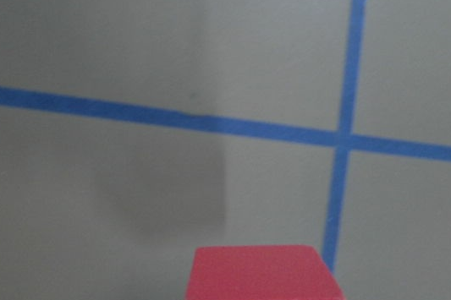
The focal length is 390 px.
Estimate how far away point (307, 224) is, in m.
0.241
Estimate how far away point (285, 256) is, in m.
0.160
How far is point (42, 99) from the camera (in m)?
0.218
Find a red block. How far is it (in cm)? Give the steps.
Position in the image: (273, 278)
Edges: (189, 278), (333, 278)
Apparent span = 333 - 189 = 144 px
Actual span ≈ 5.2 cm
Depth = focal length × actual span / apparent span = 390 × 5.2 / 144 = 14.1 cm
